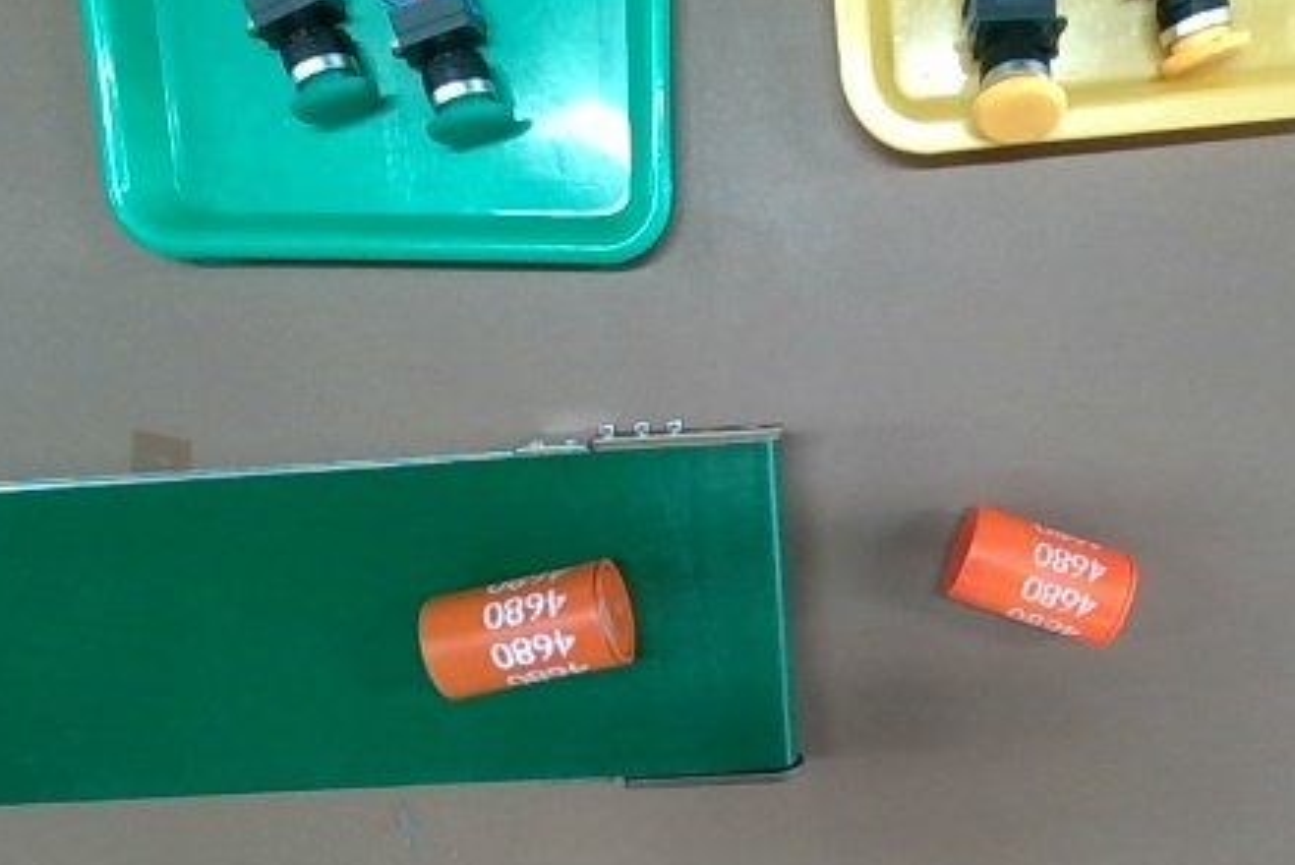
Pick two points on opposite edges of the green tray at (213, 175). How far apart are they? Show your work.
Actual size ≈ 25.3 cm
Edges: (92, 79), (668, 79)
Size in pixels = 668 − 92 = 576 px
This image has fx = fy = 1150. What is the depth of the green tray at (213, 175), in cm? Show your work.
Depth = focal length × actual size ÷ size in pixels = 1150 × 25.3 ÷ 576 = 50.5 cm
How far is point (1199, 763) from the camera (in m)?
0.592
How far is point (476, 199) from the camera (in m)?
0.525
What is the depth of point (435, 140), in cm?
51.9
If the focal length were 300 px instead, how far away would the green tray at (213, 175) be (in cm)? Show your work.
Depth = focal length × actual size ÷ size in pixels = 300 × 25.3 ÷ 576 = 13.2 cm
